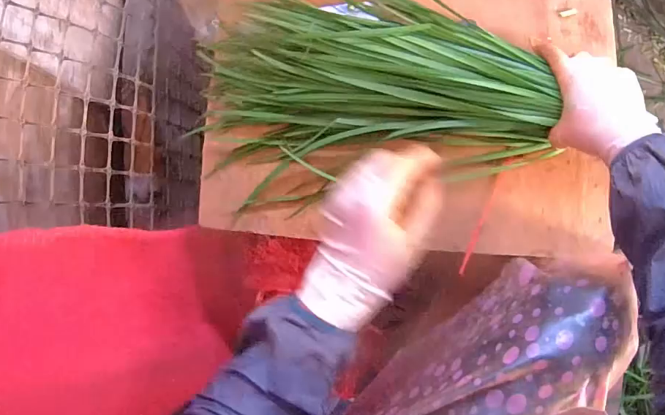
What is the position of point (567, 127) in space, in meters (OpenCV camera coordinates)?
(0.197, -0.065, 0.336)

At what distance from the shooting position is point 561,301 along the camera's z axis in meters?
0.313

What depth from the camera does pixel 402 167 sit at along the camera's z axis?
32.2 centimetres

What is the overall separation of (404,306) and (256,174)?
1.220 ft

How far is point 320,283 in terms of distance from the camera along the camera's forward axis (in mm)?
325

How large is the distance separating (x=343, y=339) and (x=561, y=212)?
0.252m

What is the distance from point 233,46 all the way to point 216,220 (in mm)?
196

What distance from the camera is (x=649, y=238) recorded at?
240 mm

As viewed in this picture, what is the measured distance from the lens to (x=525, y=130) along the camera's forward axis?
1.307ft

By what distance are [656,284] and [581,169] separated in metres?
0.190

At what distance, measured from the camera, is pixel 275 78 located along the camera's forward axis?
453 mm

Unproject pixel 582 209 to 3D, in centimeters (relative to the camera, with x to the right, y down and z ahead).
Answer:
(24.9, 0.5, 39.9)

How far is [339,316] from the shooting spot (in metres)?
0.319

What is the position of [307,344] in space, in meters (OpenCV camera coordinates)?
(-0.018, 0.097, 0.309)

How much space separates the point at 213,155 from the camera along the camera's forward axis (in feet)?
1.614

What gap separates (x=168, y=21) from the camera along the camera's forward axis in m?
0.588
